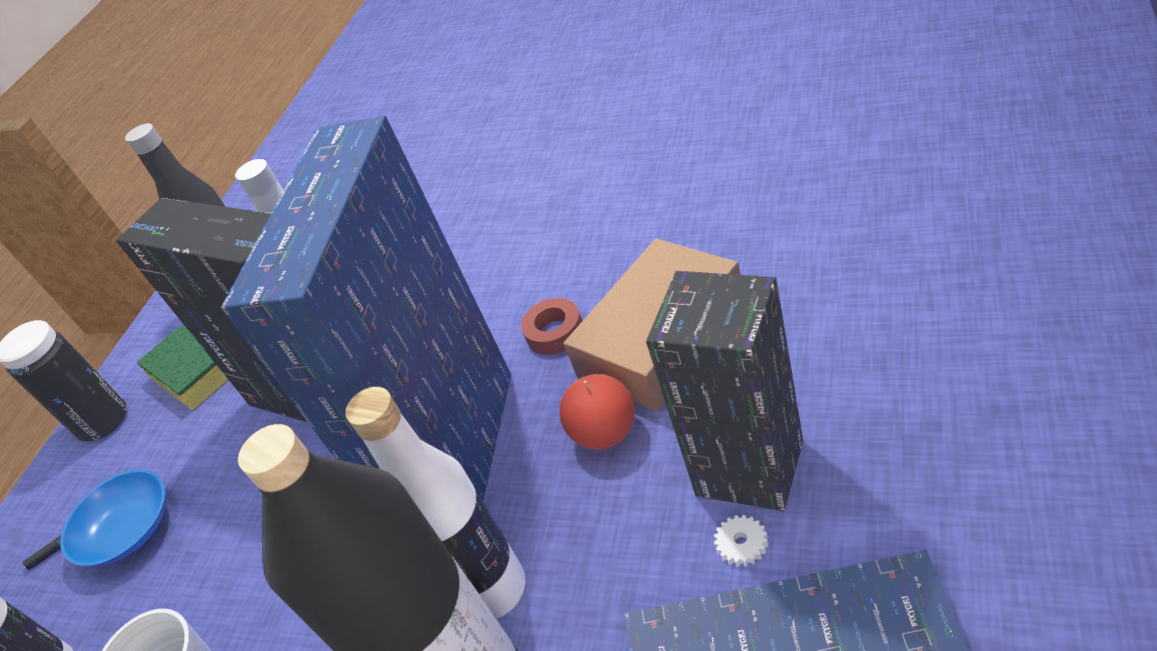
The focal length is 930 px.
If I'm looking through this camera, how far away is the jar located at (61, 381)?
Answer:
around 93.6 centimeters
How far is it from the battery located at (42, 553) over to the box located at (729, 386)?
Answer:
around 68.9 centimeters
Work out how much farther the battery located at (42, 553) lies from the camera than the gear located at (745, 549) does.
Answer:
around 19.3 centimeters
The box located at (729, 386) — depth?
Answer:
around 62.4 centimeters
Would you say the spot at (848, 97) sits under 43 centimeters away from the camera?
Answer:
no
